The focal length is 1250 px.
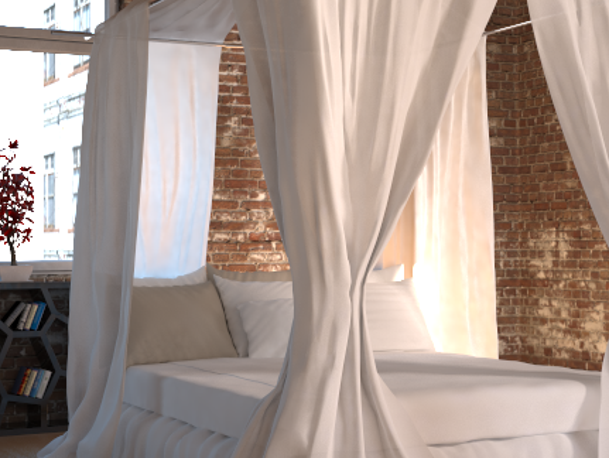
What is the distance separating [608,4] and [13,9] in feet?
12.8

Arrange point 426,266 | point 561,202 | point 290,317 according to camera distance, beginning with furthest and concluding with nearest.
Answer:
point 561,202 > point 426,266 > point 290,317

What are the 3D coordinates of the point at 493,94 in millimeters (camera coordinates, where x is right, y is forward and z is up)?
(1339, 8809, 955)

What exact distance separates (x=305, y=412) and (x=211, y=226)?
3.77 metres

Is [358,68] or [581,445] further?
[581,445]

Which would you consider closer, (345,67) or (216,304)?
(345,67)

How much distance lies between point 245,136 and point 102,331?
2.42 m

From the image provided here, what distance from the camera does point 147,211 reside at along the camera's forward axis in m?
6.26

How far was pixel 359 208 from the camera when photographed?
4.30 metres

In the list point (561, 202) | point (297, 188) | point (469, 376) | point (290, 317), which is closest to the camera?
point (297, 188)

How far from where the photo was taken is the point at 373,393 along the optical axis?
426 centimetres

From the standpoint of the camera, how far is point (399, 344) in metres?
6.48

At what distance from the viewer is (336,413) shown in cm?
423

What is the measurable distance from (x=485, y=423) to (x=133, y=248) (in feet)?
5.73

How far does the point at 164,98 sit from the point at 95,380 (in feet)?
4.87

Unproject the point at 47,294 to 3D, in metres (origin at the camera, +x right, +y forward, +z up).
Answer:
(-1.44, 7.02, -0.37)

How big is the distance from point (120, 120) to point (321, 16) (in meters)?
1.82

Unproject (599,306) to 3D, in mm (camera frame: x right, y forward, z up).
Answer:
(1922, 8096, -499)

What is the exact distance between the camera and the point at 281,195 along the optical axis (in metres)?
4.29

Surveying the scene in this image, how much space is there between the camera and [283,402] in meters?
4.18

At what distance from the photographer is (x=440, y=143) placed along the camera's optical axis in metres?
6.69

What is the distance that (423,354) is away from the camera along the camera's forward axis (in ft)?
20.4
